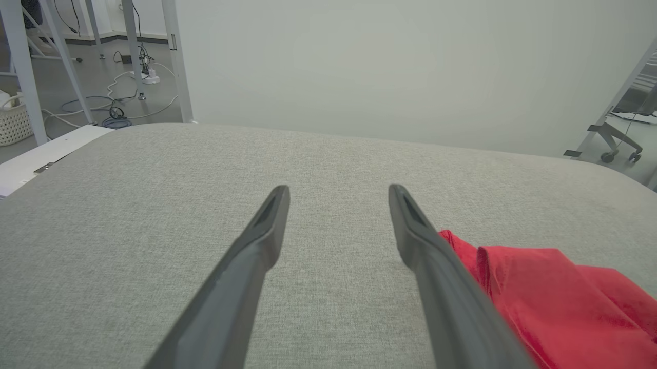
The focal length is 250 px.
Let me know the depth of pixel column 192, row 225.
Approximately 23.9 cm
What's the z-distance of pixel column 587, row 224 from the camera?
Approximately 31.4 cm
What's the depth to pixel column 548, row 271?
Approximately 17.1 cm
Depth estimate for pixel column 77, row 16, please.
Approximately 194.5 cm
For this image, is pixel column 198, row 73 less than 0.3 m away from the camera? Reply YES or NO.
NO
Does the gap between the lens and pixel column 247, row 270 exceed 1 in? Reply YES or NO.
YES
